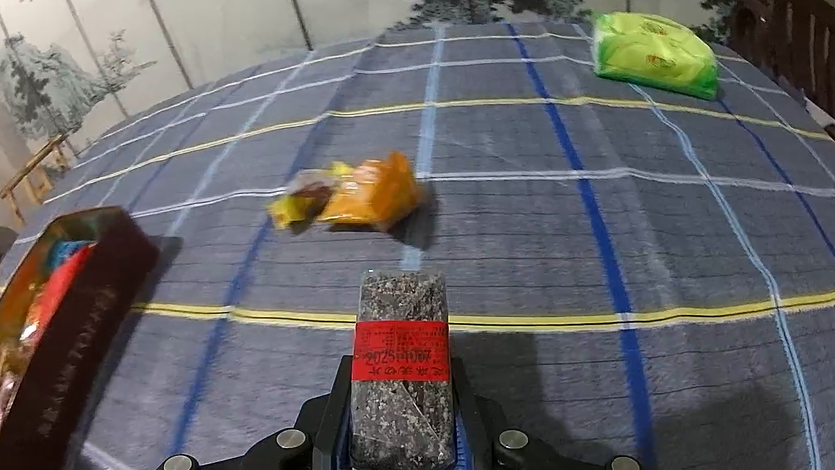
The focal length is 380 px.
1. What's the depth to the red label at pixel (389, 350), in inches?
4.0 inches.
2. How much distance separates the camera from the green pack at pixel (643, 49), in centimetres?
26.2 centimetres.
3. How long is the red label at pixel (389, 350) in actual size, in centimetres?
2.6 centimetres.
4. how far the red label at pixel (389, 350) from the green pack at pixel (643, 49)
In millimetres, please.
373 millimetres.
